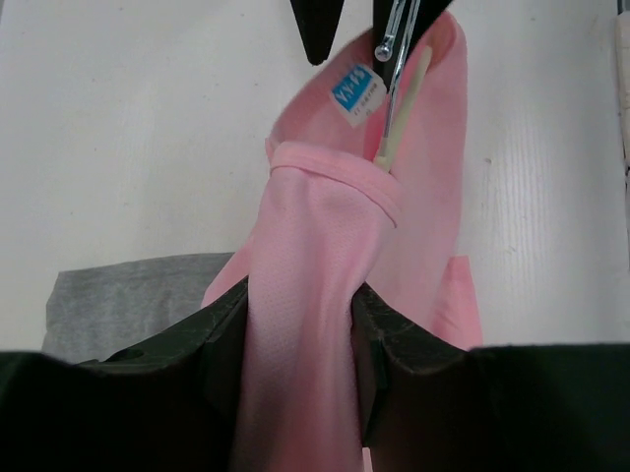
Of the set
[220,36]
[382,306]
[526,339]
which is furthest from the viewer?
[220,36]

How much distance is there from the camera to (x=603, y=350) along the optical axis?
1.30 inches

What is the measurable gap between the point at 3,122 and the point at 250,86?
12.19 inches

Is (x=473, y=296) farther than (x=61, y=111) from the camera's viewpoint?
No

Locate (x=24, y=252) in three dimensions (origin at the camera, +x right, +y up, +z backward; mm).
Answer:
(-330, -12, -428)

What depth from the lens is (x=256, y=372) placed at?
0.115m

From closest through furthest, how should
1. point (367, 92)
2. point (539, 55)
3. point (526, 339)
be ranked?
point (367, 92) < point (526, 339) < point (539, 55)

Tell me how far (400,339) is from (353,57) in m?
0.151

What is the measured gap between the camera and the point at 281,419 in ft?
0.372

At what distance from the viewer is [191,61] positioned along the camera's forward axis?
425 millimetres

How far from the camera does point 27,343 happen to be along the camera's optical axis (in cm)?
41.2

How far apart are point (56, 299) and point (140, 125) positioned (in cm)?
20.5

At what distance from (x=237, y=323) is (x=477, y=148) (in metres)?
0.330

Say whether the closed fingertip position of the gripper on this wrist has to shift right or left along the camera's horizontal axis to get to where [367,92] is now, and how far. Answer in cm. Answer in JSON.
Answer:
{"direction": "right", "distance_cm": 3.0}

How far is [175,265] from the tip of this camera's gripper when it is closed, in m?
0.282

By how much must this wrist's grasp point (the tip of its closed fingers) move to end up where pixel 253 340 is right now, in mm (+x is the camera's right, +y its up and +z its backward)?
(-14, -14, 33)

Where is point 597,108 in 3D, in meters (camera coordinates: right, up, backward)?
(0.256, 0.122, -0.350)

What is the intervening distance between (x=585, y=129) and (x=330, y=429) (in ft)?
1.226

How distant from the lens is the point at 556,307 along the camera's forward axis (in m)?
0.333

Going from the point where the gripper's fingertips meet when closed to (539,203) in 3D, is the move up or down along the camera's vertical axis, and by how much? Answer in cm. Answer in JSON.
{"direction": "up", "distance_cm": 5.1}

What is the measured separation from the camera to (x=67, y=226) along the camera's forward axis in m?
0.423

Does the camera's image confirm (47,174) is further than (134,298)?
Yes

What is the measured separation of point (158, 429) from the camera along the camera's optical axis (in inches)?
2.28

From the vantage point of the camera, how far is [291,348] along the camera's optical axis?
0.118m

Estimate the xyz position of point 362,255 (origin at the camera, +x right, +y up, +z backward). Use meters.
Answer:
(0.015, -0.005, -0.133)

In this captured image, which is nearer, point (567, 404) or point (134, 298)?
point (567, 404)

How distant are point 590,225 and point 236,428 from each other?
0.358 m
